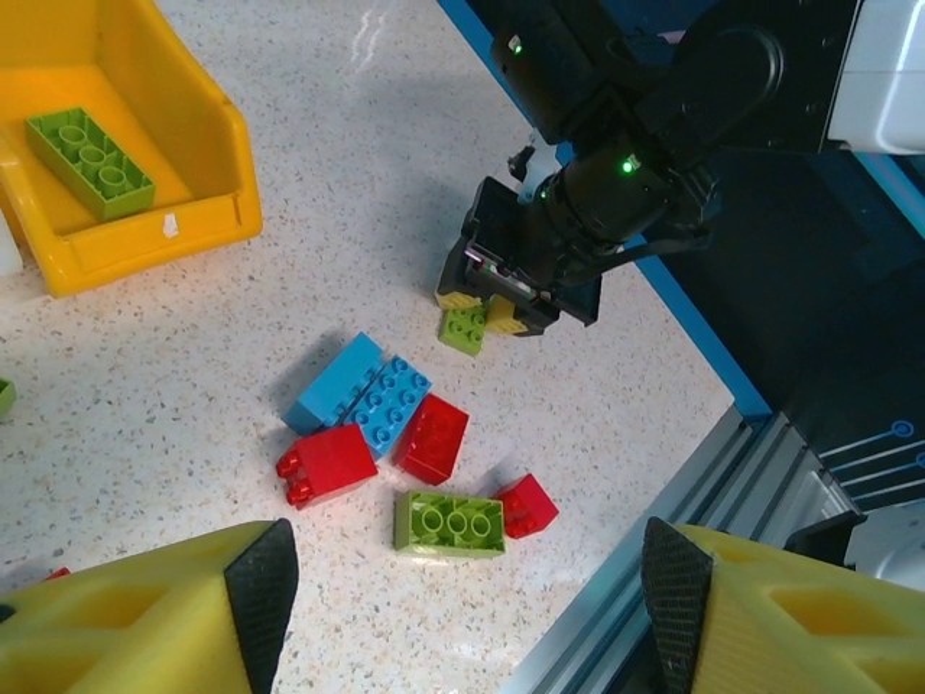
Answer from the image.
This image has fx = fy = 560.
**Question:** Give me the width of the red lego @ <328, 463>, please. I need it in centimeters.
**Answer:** 4.7 cm

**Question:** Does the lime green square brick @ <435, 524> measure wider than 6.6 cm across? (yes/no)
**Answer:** No

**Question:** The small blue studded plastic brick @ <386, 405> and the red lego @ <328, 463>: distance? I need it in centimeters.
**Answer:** 5.9 cm

